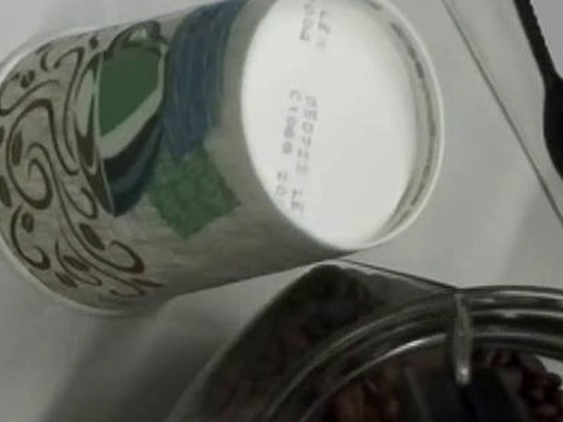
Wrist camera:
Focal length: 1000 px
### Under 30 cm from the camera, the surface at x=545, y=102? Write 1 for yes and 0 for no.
0

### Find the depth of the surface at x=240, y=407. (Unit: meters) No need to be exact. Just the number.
0.24

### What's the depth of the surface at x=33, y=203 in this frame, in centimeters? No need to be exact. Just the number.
27

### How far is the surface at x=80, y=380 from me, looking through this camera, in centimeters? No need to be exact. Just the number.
31

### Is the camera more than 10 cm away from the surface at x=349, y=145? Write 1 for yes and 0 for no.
1

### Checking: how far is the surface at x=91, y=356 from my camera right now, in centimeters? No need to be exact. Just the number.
31

